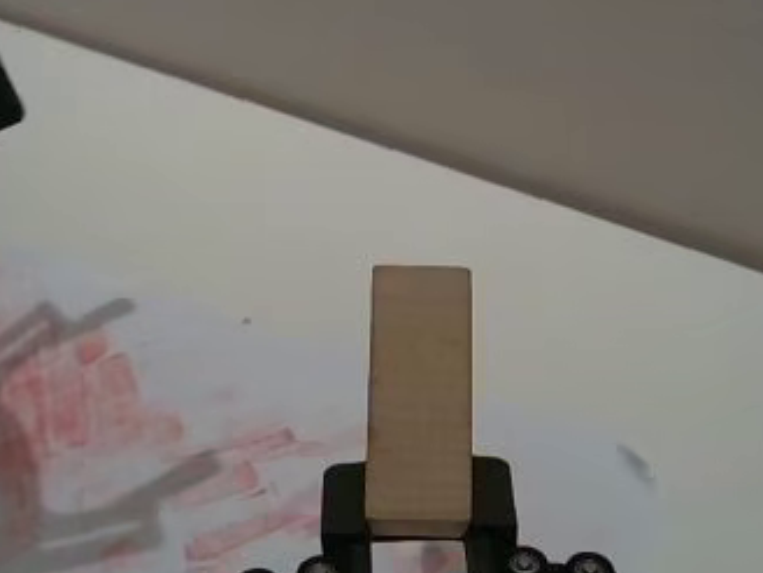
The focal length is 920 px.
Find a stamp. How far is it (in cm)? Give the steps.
Location: (422, 392)
Endpoints: (419, 266), (419, 536)
Size in the image = 536 - 266 = 270 px
True size ≈ 4.8 cm
Depth = focal length × true size / size in the image = 920 × 4.8 / 270 = 16.4 cm
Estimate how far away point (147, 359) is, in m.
0.342
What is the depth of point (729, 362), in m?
0.335
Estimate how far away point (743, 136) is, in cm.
34.9
